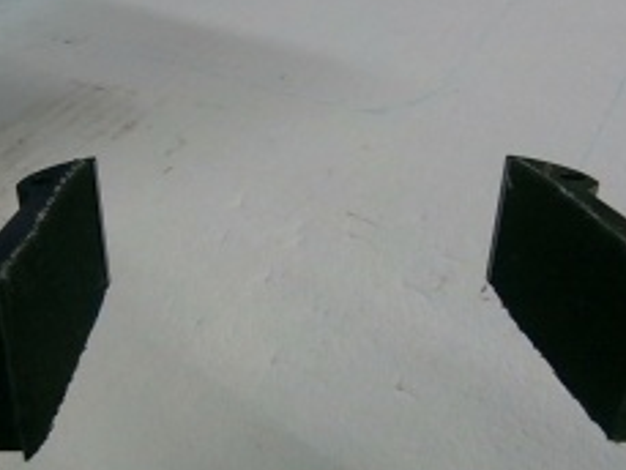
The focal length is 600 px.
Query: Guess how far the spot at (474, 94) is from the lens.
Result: About 28.3 centimetres
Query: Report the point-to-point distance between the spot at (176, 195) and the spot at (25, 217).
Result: About 15.9 centimetres
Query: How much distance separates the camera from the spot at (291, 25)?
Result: About 35.1 centimetres
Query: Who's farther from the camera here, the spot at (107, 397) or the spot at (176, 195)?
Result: The spot at (176, 195)
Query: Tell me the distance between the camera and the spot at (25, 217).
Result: About 8.4 centimetres
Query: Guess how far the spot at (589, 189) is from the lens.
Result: About 9.7 centimetres
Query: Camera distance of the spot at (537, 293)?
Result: About 10.2 centimetres
